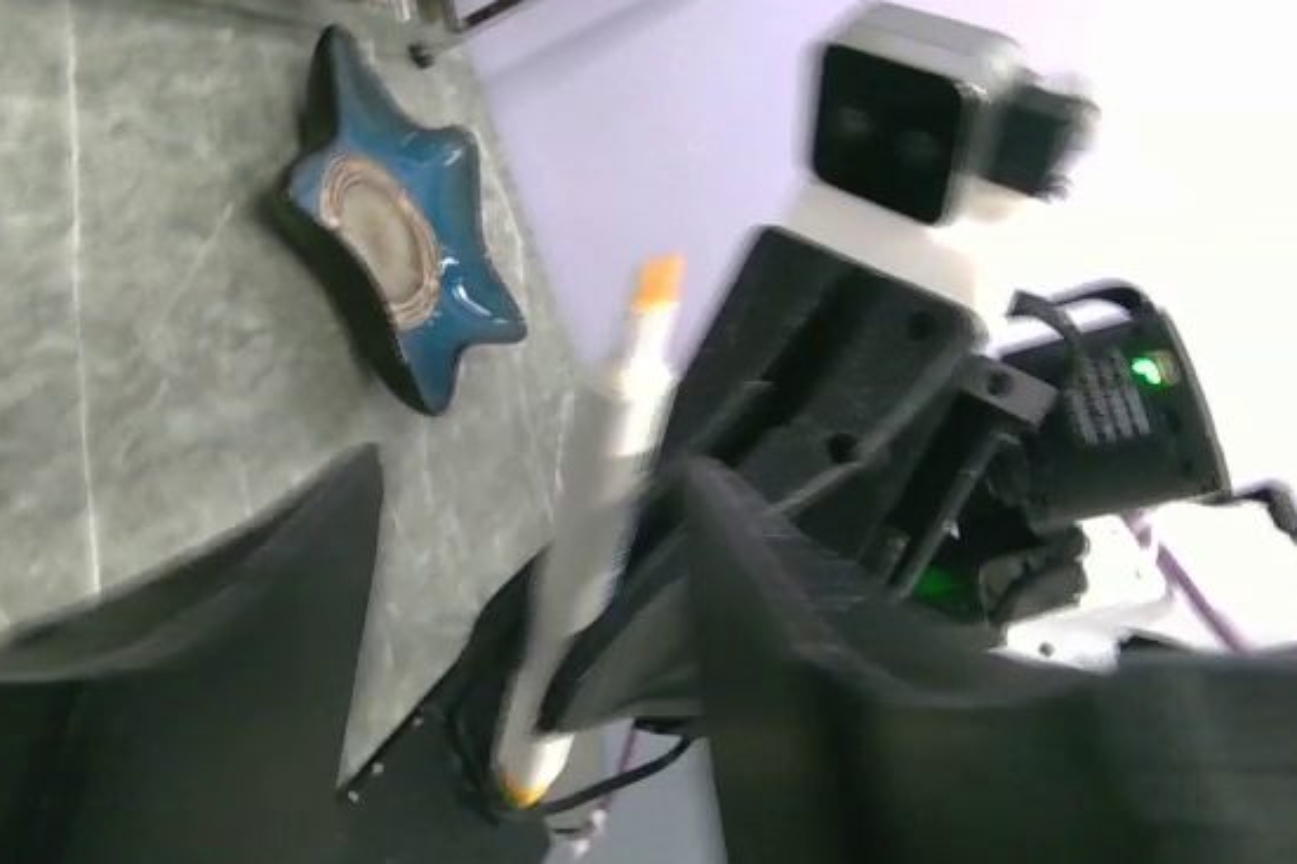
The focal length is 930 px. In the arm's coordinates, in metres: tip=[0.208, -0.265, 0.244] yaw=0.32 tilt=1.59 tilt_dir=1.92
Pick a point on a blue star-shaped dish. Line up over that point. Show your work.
Blue star-shaped dish: at (398, 253)
Where the gripper would land: (534, 473)
Error right in the image ≈ 0.167 m (measured in the arm's xy plane; from this camera angle, the point appears left of the landing spot)
Error up in the image ≈ 0.330 m
Image right, in the arm's axes = (cos(yaw), sin(yaw)) = (cos(0.32), sin(0.32)) = (0.949, 0.315)
Image up, in the arm's axes = (-sin(yaw), cos(yaw)) = (-0.315, 0.949)
Move = error right × image right + error up × image up = 0.167 × (0.949, 0.315) + 0.330 × (-0.315, 0.949) = (0.055, 0.366) m
Goal = tip + move = (0.208, -0.265) + (0.055, 0.366) = (0.263, 0.101) m
Distance to move = √(0.055² + 0.366²) = 0.370 m
Lined up before the move (within 0.02 m)? 0.370 ≥ 0.02, so no
